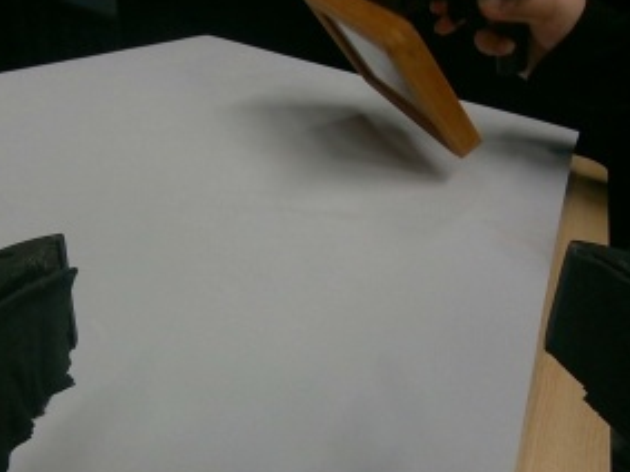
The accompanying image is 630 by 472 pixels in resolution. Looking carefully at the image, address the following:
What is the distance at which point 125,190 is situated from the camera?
299 millimetres

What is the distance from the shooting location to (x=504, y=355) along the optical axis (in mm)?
233

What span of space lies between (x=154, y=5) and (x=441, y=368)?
45.44 inches

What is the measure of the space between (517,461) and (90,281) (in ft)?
0.648

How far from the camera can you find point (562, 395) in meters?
0.223

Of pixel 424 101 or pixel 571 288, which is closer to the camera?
pixel 571 288

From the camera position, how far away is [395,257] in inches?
11.35

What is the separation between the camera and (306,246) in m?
0.281

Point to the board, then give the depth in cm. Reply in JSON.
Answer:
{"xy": [395, 61], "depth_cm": 33.8}

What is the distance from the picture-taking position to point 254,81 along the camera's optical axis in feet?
1.783

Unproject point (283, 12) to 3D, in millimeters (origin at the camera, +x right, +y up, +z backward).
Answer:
(-58, 401, -864)

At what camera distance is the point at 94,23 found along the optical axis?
1.593 metres

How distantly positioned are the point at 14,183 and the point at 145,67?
0.953 ft

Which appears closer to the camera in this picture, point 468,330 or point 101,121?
point 468,330

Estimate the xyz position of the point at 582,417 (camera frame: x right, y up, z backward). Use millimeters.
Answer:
(112, -77, -215)

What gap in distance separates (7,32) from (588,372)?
7.193ft

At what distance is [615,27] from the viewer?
1.302 ft
